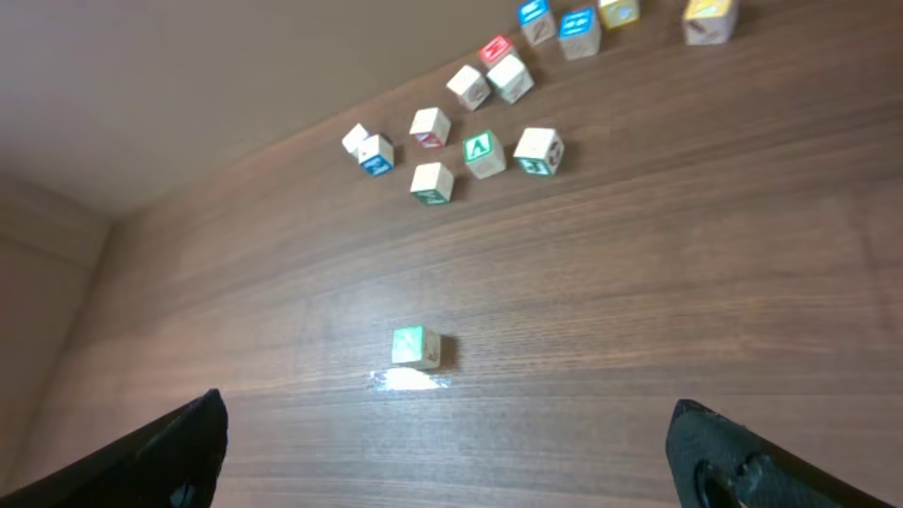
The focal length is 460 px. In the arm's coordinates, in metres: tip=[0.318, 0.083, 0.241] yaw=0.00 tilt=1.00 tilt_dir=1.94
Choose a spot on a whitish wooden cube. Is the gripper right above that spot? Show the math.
Whitish wooden cube: at (510, 75)
Going straight down, the gripper lands at: (641, 467)
Error right in the picture ≈ -0.057 m
Error up in the picture ≈ 0.354 m
Picture right, in the arm's axes = (cos(yaw), sin(yaw)) = (cos(0.00), sin(0.00)) = (1.000, 0.000)
Picture up, in the arm's axes = (-sin(yaw), cos(yaw)) = (0.000, 1.000)
Move = error right · picture right + error up · picture up = -0.057 · (1.000, 0.000) + 0.354 · (0.000, 1.000) = (-0.057, 0.354) m
New position = tip + move = (0.318, 0.083) + (-0.057, 0.354) = (0.261, 0.437) m
Distance to move = √((-0.057)² + 0.354²) = 0.359 m
Lined up (within 0.02 m)? 0.359 ≥ 0.02, so no
